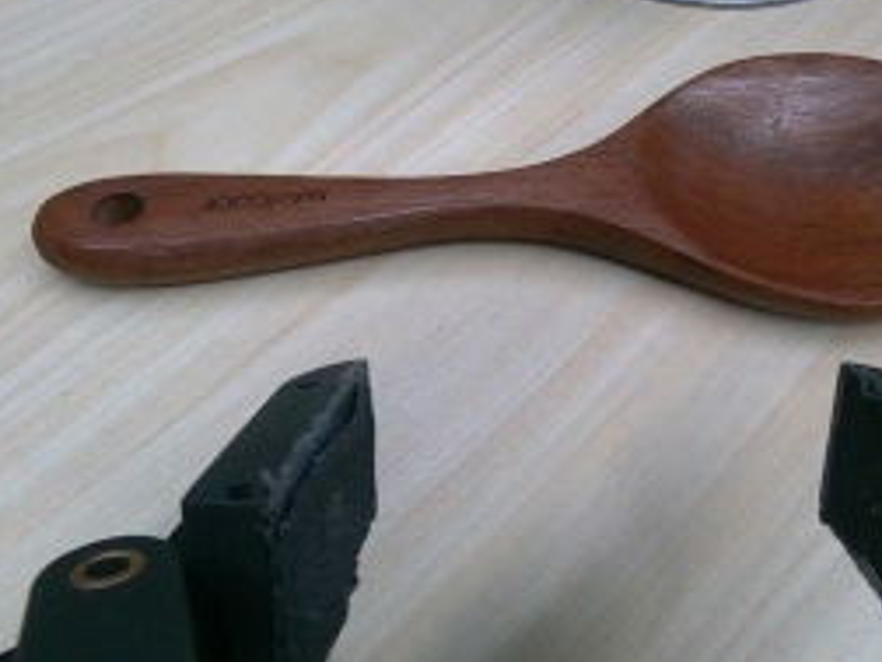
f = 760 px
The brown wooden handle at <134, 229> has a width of 1.8 cm.
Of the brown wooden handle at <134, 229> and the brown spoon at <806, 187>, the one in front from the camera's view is the brown wooden handle.
